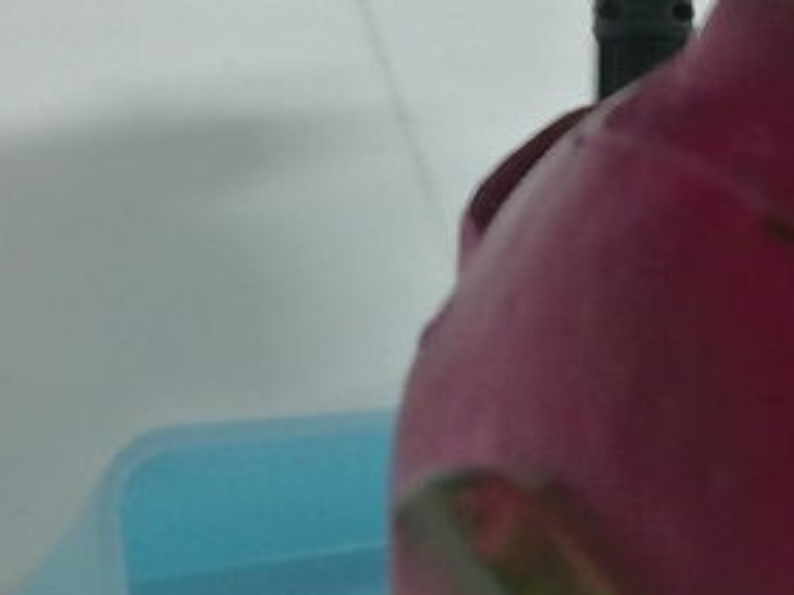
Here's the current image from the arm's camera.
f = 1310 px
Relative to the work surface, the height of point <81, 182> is 0.0 inches.
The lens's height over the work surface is 12.4 inches.
